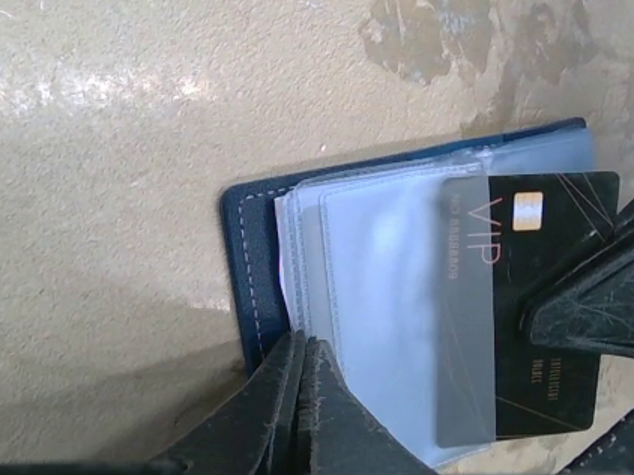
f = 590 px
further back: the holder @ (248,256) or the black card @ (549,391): the black card
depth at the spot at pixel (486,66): 195 millimeters
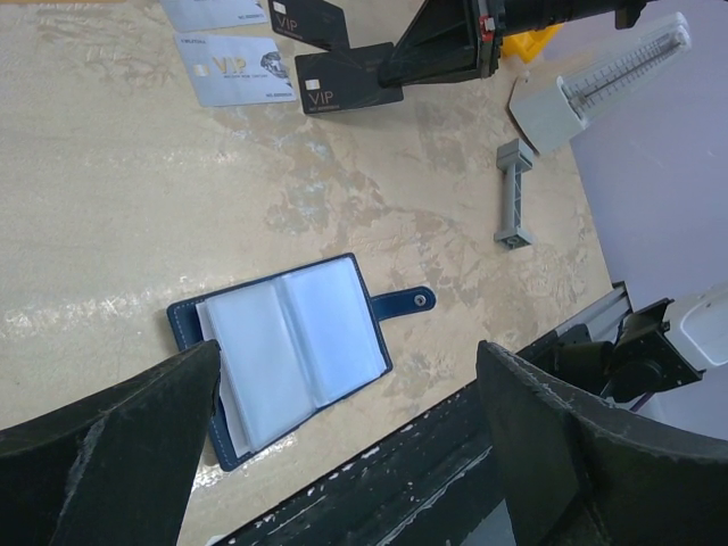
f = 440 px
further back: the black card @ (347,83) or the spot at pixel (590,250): the spot at pixel (590,250)
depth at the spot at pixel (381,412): 355 millimeters
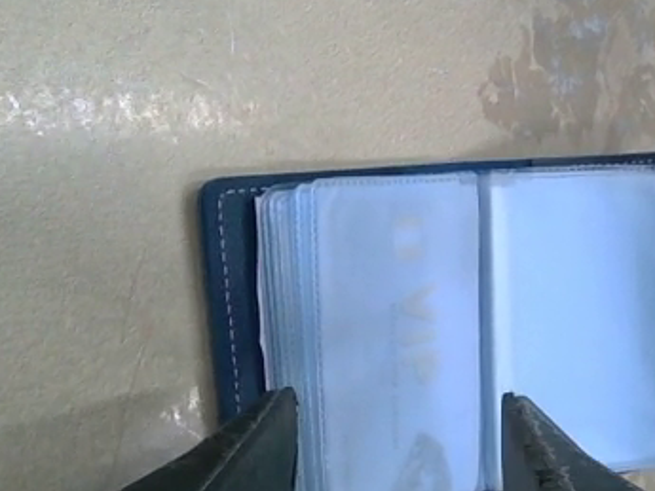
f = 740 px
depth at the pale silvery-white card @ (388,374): 186 millimeters
